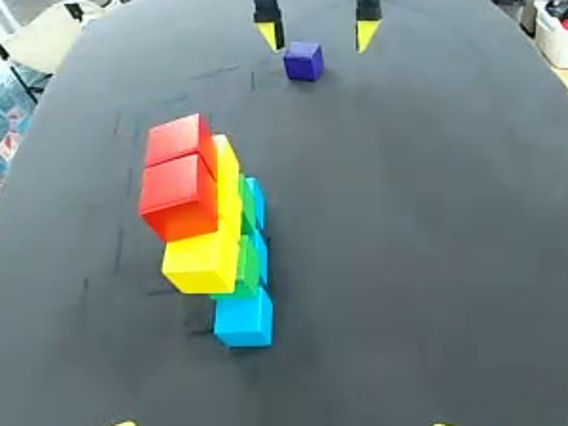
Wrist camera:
Question: Compute the depth of the spot at [178, 315] in camera coordinates. I need it in cm.
Answer: 27.7

Question: Tell me how far it is between the spot at [99, 248] and the spot at [178, 315]. I need it in cm.
Answer: 11.2

Question: which is deeper the spot at [483, 368] or the spot at [99, 248]
Answer: spot at [99, 248]

